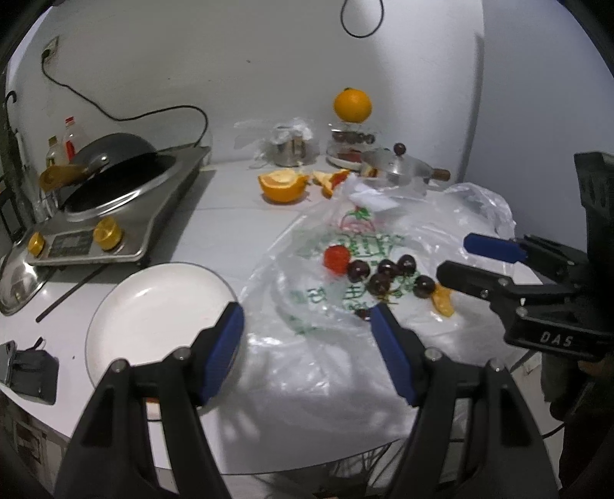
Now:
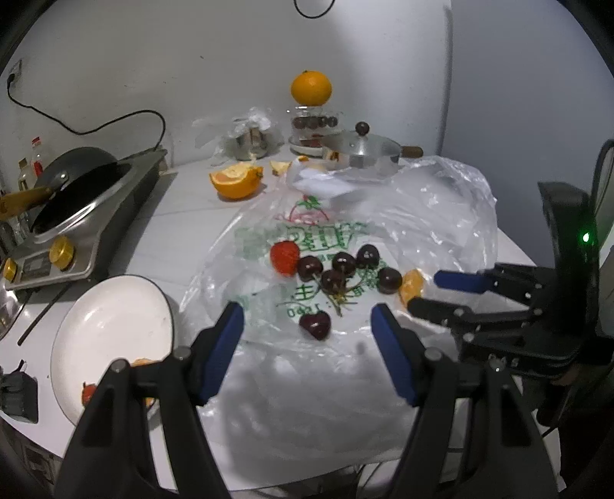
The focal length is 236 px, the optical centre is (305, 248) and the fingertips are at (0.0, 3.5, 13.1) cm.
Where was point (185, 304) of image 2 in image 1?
[246, 294]
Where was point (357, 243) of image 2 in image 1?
[396, 253]
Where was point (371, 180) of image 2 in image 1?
[412, 199]
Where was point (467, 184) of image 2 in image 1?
[493, 208]
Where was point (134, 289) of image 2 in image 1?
[192, 277]
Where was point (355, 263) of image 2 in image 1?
[398, 270]
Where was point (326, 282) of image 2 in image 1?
[374, 284]
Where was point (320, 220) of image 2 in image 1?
[366, 229]
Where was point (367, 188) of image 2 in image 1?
[408, 205]
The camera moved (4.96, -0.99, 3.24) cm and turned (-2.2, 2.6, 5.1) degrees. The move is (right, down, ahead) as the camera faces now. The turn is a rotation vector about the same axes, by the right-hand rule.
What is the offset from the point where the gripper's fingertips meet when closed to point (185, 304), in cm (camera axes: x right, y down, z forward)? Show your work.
Match in image 1: (246, 294)
Lens distortion: too large to triangulate
Depth by eye ≈ 21.0 cm
Right of the camera ≈ -12.0 cm
Down from the camera ≈ 5.7 cm
From the fingertips = (right, down, depth) − fingertips = (-12.0, 5.7, 21.0) − (0.0, 3.5, 13.1) = (-12.0, 2.2, 7.9) cm
Between the fingers? no
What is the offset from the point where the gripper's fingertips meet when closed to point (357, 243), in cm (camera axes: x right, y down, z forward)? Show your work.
Match in image 1: (396, 253)
Lens distortion: too large to triangulate
Depth by eye ≈ 29.9 cm
Right of the camera ≈ 6.7 cm
Down from the camera ≈ -0.5 cm
From the fingertips = (right, down, depth) − fingertips = (6.7, -0.5, 29.9) − (0.0, 3.5, 13.1) = (6.7, -4.0, 16.8) cm
Between the fingers? no
